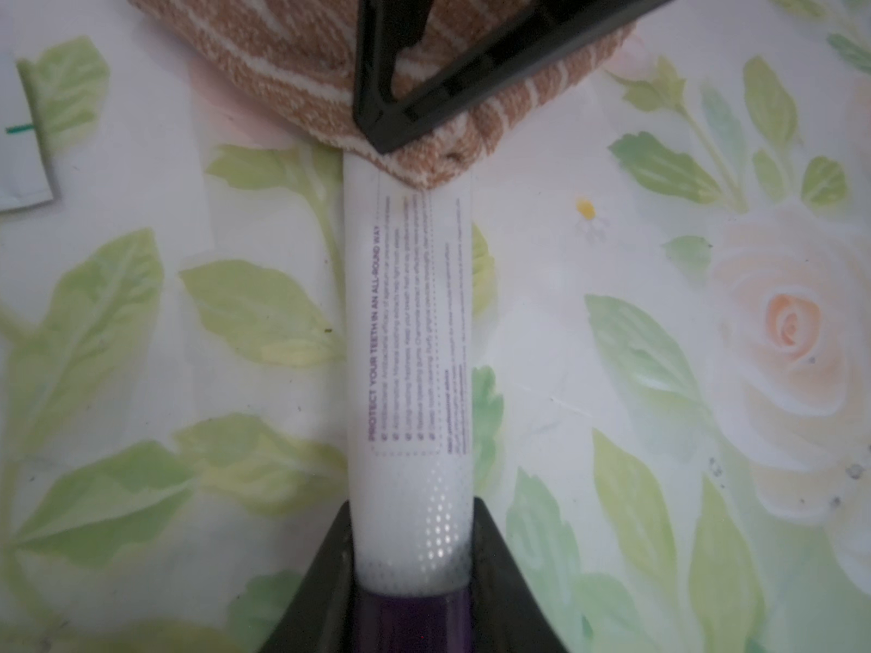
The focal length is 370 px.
Going by the picture from the wrist, should the gripper shift up or shift down to point at the white plastic toothpaste tube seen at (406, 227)? Answer in a sentence.
=> Pointing the TCP at the white plastic toothpaste tube means moving it in the image up.
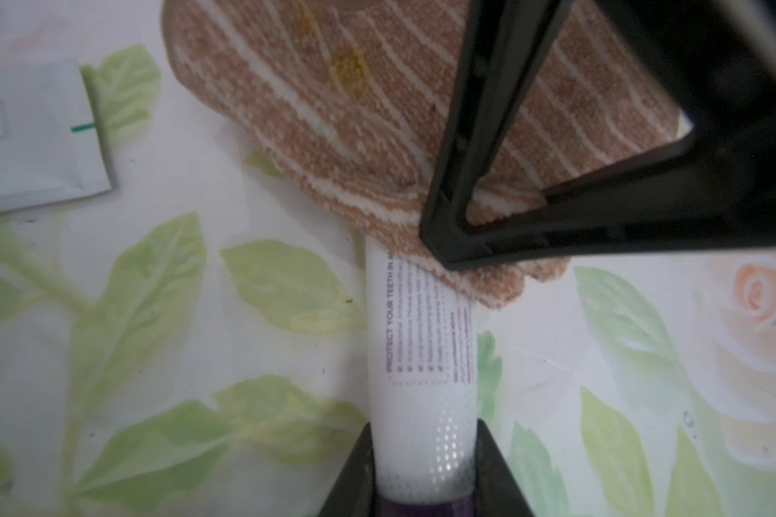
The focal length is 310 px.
Going by the picture from the wrist, should the gripper shift up or shift down to point at the cloth seen at (343, 73)? Answer in a sentence.
=> Pointing the TCP at the cloth seen at (343, 73) means moving it in the image up.
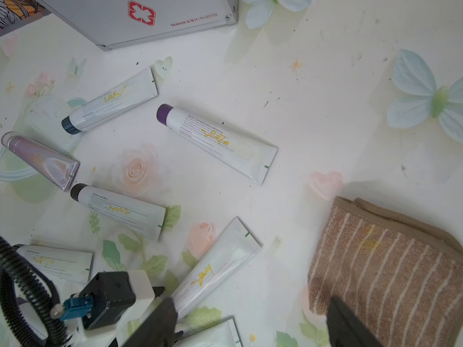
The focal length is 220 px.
Going by the picture from the wrist, should the gripper shift up or shift down to point at the dark purple cap seen at (163, 110)? Answer in a sentence.
=> Pointing the TCP at the dark purple cap seen at (163, 110) means moving it in the image up.
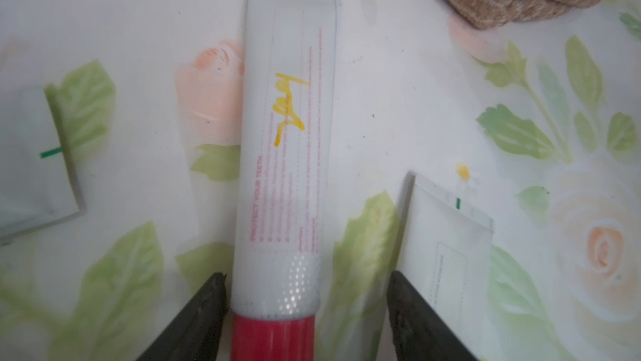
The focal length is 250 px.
Going by the picture from the wrist, should the gripper shift up or shift down to point at the white plastic toothpaste tube seen at (293, 15)? Answer in a sentence.
=> Pointing the TCP at the white plastic toothpaste tube seen at (293, 15) means moving it in the image up.
